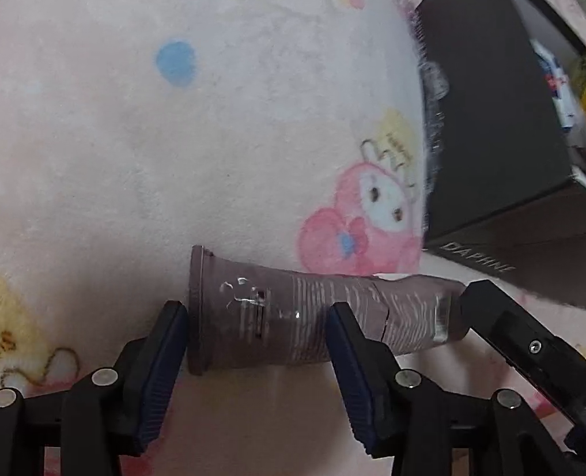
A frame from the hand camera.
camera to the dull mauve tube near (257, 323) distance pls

That's 11.6 cm.

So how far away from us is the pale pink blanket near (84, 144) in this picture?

The pale pink blanket near (84, 144) sits about 9.9 cm away.

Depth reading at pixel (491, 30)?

Estimated at 17.0 cm.

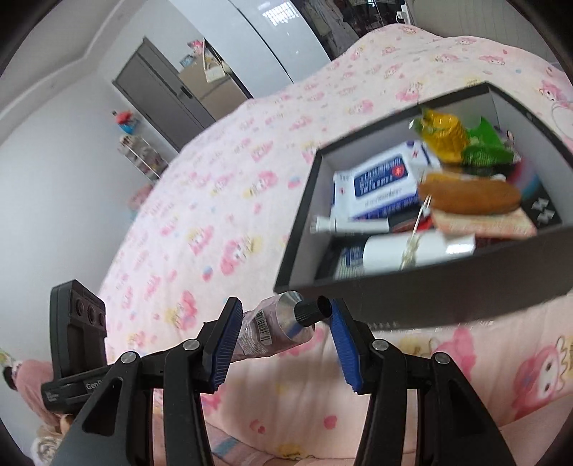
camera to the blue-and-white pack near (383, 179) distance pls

That's 24.0 cm.

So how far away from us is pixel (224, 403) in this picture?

Pixel (224, 403) sits about 24.4 cm away.

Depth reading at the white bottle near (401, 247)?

Estimated at 15.8 cm.

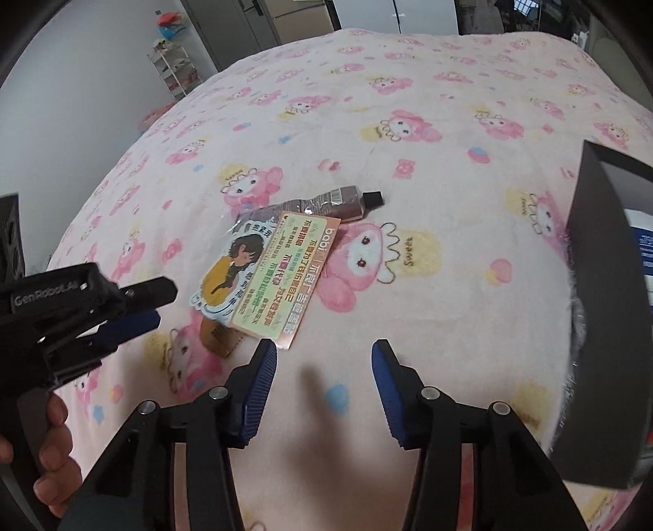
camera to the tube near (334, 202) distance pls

That's 20.8 cm.

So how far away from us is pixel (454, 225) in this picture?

Pixel (454, 225) sits about 17.6 cm away.

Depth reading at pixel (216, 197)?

Estimated at 26.9 cm.

